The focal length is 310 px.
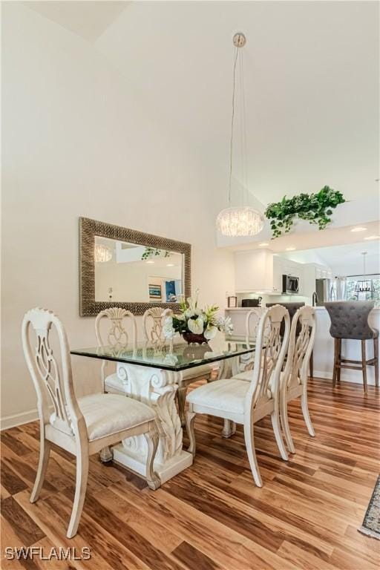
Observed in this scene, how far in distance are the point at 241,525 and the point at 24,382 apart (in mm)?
2309

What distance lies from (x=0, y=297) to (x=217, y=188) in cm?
399

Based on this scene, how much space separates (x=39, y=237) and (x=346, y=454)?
3.19 metres

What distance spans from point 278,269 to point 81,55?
174 inches

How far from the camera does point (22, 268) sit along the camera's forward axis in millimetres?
2881

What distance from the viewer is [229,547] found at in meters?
1.31

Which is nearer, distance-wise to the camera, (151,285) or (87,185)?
(87,185)

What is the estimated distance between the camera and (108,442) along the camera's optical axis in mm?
1504

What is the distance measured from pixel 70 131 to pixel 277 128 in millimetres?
2754

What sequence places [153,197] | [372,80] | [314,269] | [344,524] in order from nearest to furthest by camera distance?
[344,524], [372,80], [153,197], [314,269]

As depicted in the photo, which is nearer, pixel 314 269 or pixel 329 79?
pixel 329 79

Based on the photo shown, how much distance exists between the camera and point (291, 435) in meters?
2.41

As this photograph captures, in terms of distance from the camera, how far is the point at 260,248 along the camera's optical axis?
5406 mm

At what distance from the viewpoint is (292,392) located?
2.28 metres

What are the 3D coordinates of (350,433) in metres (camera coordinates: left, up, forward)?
(-1.30, -1.20, 2.47)

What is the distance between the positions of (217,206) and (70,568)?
5.04 metres

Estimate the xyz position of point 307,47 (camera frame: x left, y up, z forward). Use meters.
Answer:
(-1.21, 2.44, 3.15)

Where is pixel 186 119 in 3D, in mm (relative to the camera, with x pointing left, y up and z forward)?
(49, 2442, 4516)

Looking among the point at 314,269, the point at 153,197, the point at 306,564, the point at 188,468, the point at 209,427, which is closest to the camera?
the point at 306,564

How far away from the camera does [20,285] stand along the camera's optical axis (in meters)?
2.86

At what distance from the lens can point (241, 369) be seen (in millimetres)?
2955

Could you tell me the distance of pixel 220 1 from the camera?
2914mm

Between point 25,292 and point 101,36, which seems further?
point 101,36
